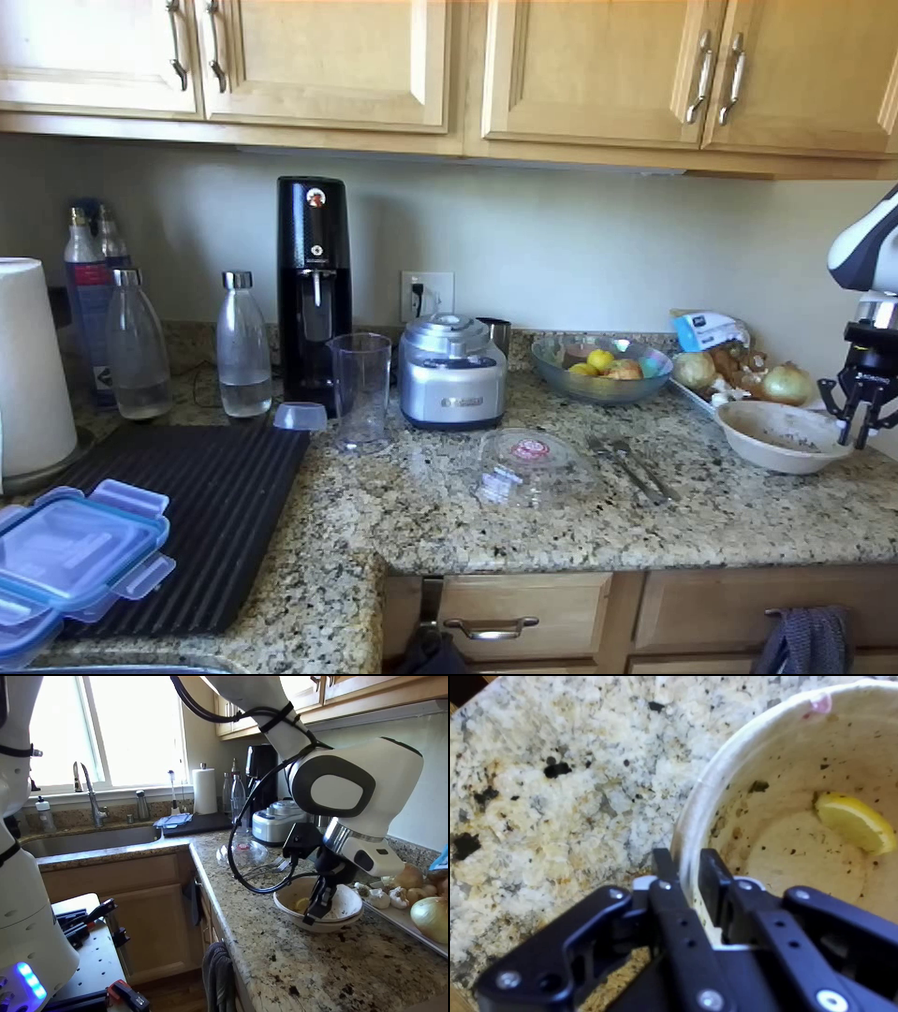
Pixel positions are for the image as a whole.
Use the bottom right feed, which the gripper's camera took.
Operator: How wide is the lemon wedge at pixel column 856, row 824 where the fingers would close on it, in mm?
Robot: Approximately 25 mm.
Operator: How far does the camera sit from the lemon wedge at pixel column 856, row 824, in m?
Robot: Approximately 0.206 m.
